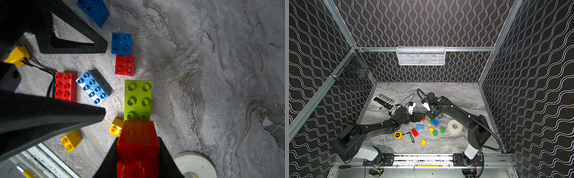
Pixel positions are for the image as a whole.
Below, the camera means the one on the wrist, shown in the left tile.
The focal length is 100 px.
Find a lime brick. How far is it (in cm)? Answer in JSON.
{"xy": [138, 98], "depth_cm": 11.5}
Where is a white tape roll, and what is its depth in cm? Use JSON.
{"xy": [194, 165], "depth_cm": 22.4}
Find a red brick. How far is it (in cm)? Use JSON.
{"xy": [138, 154], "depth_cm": 7.4}
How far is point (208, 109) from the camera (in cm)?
21.4
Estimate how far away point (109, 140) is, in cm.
23.3
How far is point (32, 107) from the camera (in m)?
0.049
